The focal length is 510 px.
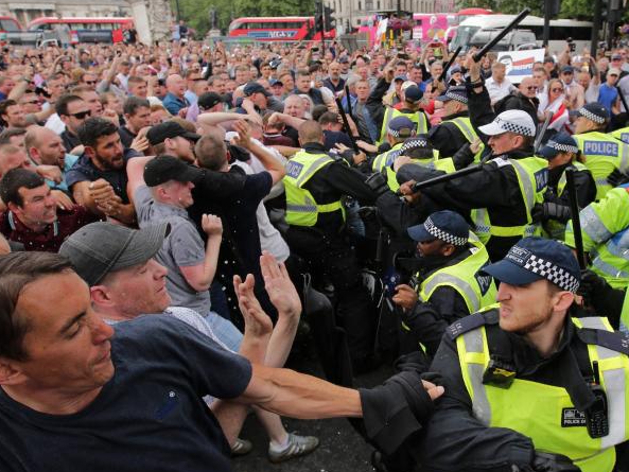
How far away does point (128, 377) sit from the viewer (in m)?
1.49

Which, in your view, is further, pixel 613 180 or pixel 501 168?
pixel 613 180

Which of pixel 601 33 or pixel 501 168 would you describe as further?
pixel 601 33

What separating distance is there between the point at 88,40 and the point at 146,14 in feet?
44.1

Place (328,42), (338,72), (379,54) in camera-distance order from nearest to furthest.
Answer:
(338,72) → (379,54) → (328,42)

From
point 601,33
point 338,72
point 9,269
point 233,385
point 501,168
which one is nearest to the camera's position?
point 9,269

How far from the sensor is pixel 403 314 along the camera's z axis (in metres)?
3.46

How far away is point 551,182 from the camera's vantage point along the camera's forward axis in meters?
4.46

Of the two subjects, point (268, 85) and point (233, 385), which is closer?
point (233, 385)

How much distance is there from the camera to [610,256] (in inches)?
138

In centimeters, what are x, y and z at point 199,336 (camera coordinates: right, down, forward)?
(-37, 33, 172)

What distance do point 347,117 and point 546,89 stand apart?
372 cm

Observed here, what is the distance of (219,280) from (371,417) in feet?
7.16

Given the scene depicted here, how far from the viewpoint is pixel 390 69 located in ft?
35.2

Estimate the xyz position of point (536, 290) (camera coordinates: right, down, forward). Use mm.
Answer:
(893, 216, 1952)

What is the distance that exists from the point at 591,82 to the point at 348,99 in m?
4.81

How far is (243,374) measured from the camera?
1727 mm

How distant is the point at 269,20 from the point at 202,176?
4363cm

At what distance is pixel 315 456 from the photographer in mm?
3575

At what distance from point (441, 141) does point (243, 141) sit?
2839 mm

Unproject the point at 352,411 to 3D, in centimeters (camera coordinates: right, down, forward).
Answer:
(14, 62, 179)

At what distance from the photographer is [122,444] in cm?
143

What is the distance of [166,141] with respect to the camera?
397cm
